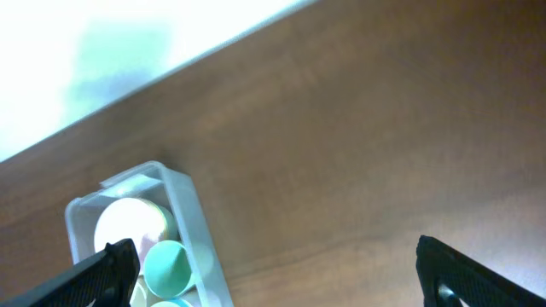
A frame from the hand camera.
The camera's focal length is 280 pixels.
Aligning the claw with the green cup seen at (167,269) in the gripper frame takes 0.152 meters to the left and 0.252 meters down.
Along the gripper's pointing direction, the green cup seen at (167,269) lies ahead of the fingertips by 0.222 meters.
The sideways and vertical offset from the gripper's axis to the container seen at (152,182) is 0.205 meters to the left and 0.173 meters down.
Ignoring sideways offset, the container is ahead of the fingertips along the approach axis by 0.336 meters.
